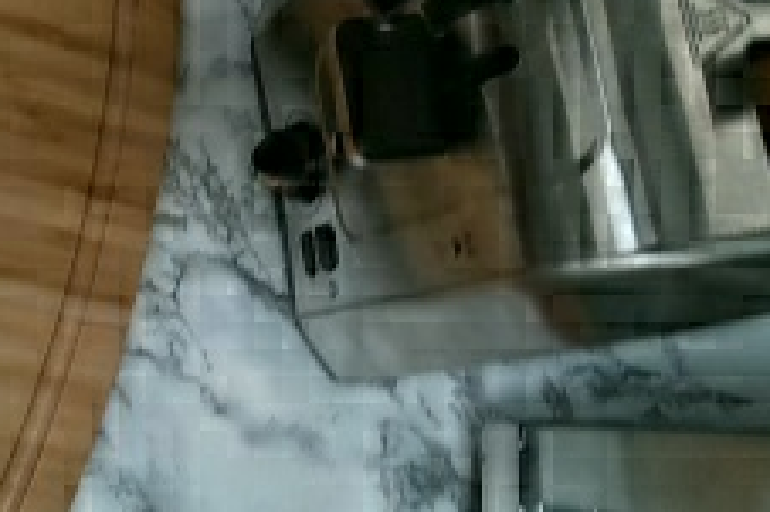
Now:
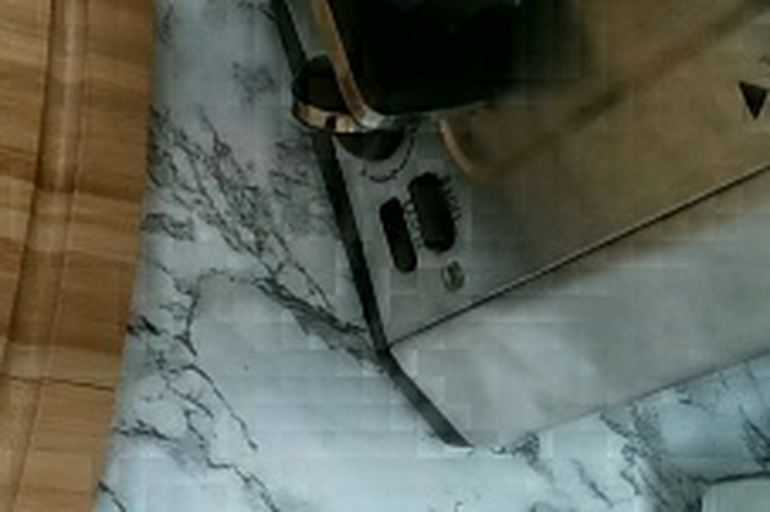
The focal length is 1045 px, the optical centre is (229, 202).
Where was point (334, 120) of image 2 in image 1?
[277, 184]
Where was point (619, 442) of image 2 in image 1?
[452, 387]
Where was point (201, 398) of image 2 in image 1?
[180, 334]
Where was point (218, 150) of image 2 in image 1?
[209, 169]
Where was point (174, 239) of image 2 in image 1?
[173, 229]
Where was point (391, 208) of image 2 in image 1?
[307, 236]
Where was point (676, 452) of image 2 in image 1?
[492, 396]
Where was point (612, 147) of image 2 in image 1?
[411, 249]
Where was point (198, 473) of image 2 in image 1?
[173, 381]
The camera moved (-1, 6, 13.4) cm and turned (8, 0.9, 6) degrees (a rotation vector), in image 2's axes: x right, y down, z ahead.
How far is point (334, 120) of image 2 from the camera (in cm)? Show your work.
Match in image 1: (277, 184)
Lens distortion: small
Without the rotation = (277, 184) rotated by (-8, -0.9, -6) degrees = (266, 326)
Shift in y = 326 − 120 = 206 px
Pixels from centre = 326 − 202 = 124 px
Depth = (focal length × move down − pixels from centre × move ahead) ÷ shift = (1045 × 6 − 124 × 13.4) ÷ 206 = (6270 − 1661.6) ÷ 206 = 4608.4 ÷ 206 = 22.4 cm
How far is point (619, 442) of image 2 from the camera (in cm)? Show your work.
Match in image 1: (452, 387)
Lens distortion: small
Without the rotation = (452, 387) rotated by (-8, -0.9, -6) degrees = (469, 516)
Shift in x = 469 − 619 = -150 px
Pixels from centre = 469 − 229 = 240 px
Depth = (focal length × move right − pixels from centre × move ahead) ÷ shift = (1045 × (-1) − 240 × 13.4) ÷ (-150) = (-1045 − 3216) ÷ (-150) = -4261 ÷ (-150) = 28.4 cm
